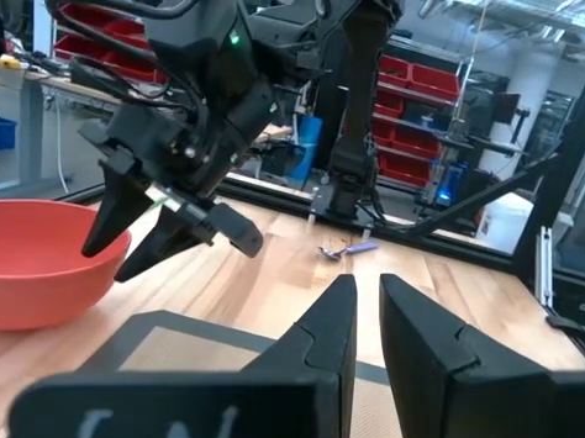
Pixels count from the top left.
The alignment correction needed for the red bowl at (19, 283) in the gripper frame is 23.3 cm to the left and 7.8 cm down.
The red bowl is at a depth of 27.9 cm.
